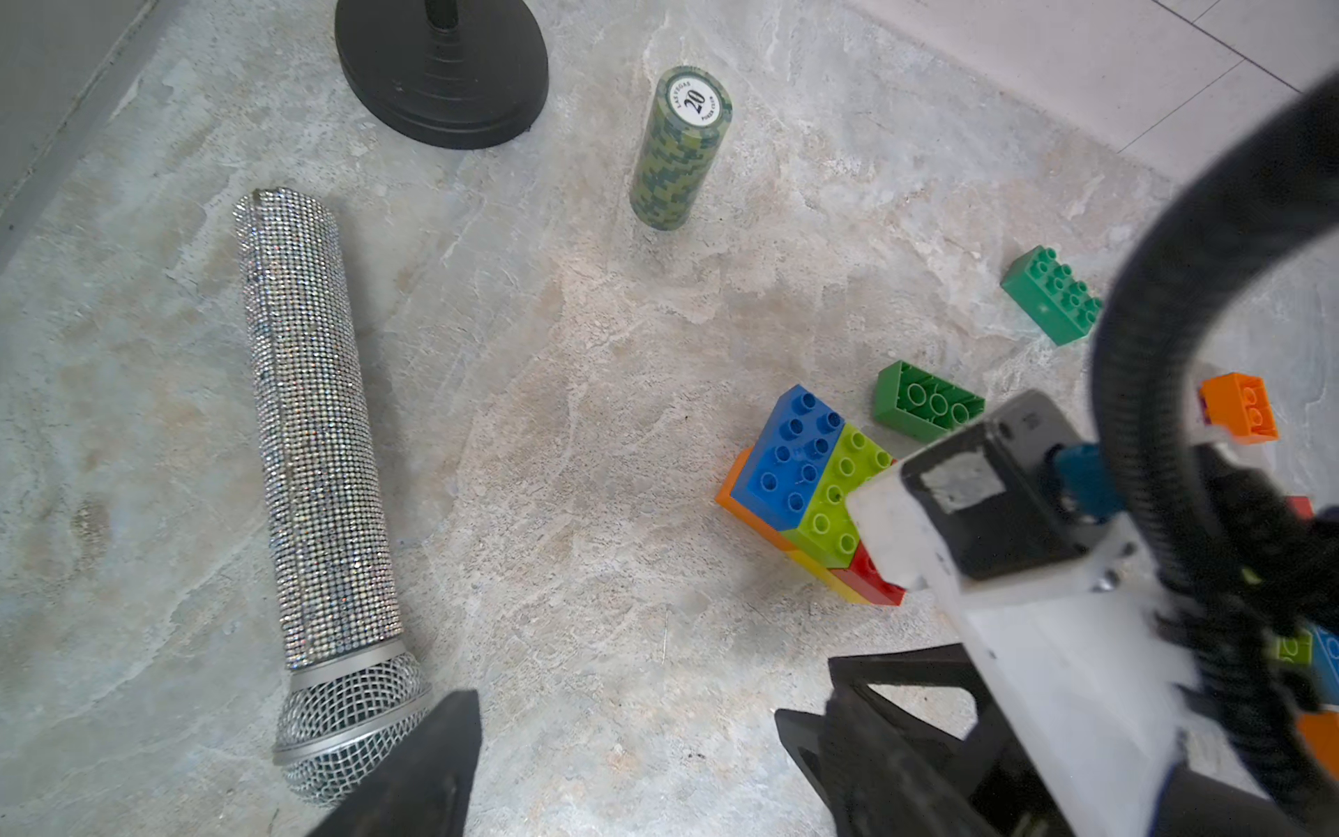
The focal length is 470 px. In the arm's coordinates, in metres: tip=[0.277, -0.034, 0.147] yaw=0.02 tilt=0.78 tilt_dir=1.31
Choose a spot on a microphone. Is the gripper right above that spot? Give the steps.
Microphone: at (360, 690)
Where the gripper would land: (576, 633)
Offset right in the image ≈ -0.077 m
Offset up in the image ≈ -0.010 m
Image right, in the arm's axes = (cos(yaw), sin(yaw)) = (cos(0.02), sin(0.02)) = (1.000, 0.020)
Image up, in the arm's axes = (-sin(yaw), cos(yaw)) = (-0.020, 1.000)
Move = offset right × image right + offset up × image up = -0.077 × (1.000, 0.020) + (-0.010) × (-0.020, 1.000) = (-0.077, -0.012) m
Goal = tip + move = (0.277, -0.034) + (-0.077, -0.012) = (0.200, -0.046) m
Length of the move = √((-0.077)² + (-0.012)²) = 0.078 m
Lined up (within 0.02 m)? 0.078 ≥ 0.02, so no
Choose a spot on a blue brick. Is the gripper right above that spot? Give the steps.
Blue brick: at (788, 460)
Where the gripper would land: (576, 633)
Offset right in the image ≈ 0.092 m
Offset up in the image ≈ 0.073 m
Image right, in the arm's axes = (cos(yaw), sin(yaw)) = (cos(0.02), sin(0.02)) = (1.000, 0.020)
Image up, in the arm's axes = (-sin(yaw), cos(yaw)) = (-0.020, 1.000)
Move = offset right × image right + offset up × image up = 0.092 × (1.000, 0.020) + 0.073 × (-0.020, 1.000) = (0.091, 0.075) m
Goal = tip + move = (0.277, -0.034) + (0.091, 0.075) = (0.368, 0.041) m
Length of the move = √(0.091² + 0.075²) = 0.118 m
Lined up (within 0.02 m)? 0.118 ≥ 0.02, so no
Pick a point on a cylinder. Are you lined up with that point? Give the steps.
Cylinder: at (690, 106)
Where the gripper would land: (576, 633)
Offset right in the image ≈ 0.038 m
Offset up in the image ≈ 0.229 m
Image right, in the arm's axes = (cos(yaw), sin(yaw)) = (cos(0.02), sin(0.02)) = (1.000, 0.020)
Image up, in the arm's axes = (-sin(yaw), cos(yaw)) = (-0.020, 1.000)
Move = offset right × image right + offset up × image up = 0.038 × (1.000, 0.020) + 0.229 × (-0.020, 1.000) = (0.033, 0.230) m
Goal = tip + move = (0.277, -0.034) + (0.033, 0.230) = (0.310, 0.196) m
Length of the move = √(0.033² + 0.230²) = 0.232 m
Lined up (within 0.02 m)? 0.232 ≥ 0.02, so no
